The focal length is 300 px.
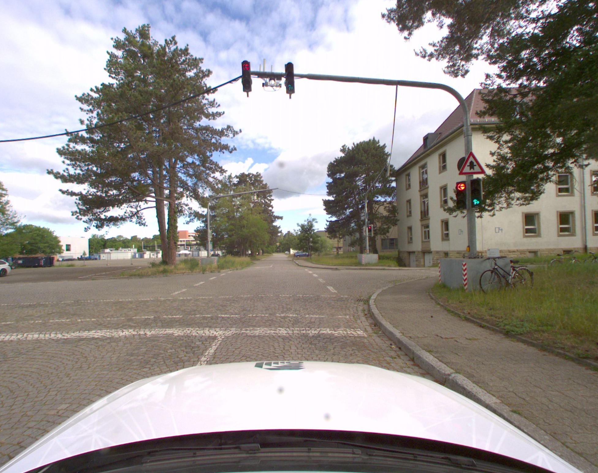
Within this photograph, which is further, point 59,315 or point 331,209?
point 331,209

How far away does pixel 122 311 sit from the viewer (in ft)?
25.5

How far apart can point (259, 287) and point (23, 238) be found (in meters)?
35.9

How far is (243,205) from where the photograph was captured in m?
56.2

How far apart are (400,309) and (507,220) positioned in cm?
2590

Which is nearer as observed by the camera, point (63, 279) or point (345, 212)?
point (63, 279)

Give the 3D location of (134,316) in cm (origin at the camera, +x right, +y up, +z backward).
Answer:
(-418, -199, -714)

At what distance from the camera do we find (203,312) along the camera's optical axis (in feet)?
23.9

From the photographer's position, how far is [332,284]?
13237mm

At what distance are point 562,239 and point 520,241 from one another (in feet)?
11.9

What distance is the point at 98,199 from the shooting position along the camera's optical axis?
2088cm

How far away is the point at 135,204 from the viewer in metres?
29.7

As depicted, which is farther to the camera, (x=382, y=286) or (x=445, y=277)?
(x=382, y=286)

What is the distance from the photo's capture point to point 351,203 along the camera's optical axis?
133 feet

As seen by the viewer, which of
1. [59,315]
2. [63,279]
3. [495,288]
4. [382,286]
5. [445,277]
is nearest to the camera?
[59,315]

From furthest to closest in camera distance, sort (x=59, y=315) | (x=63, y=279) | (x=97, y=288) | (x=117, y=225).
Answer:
(x=117, y=225) → (x=63, y=279) → (x=97, y=288) → (x=59, y=315)

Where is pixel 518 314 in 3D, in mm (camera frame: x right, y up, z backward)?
(3951, -1403, -5696)

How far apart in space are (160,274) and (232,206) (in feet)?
115

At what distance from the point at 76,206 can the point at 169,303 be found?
65.4ft

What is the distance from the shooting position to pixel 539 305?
6.48 meters

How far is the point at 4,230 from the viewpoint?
30282 mm

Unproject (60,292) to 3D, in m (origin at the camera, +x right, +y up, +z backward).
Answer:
(-10.70, -2.47, -12.39)

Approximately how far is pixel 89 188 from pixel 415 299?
24926 millimetres
